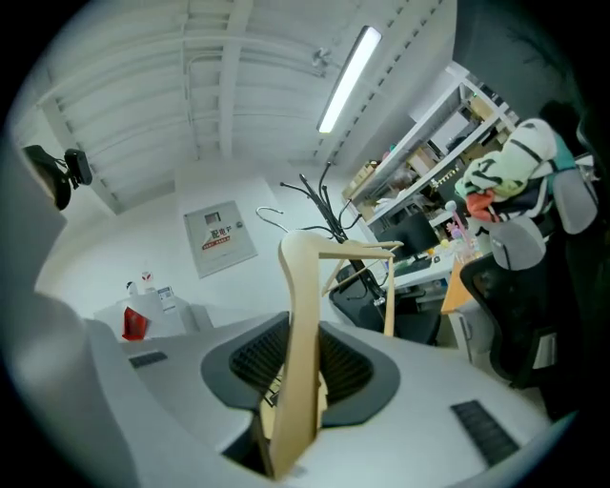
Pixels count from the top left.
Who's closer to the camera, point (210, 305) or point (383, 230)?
Point (210, 305)
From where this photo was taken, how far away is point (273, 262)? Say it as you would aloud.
One hundred fifteen centimetres
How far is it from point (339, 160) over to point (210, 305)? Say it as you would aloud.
Two hundred ninety centimetres
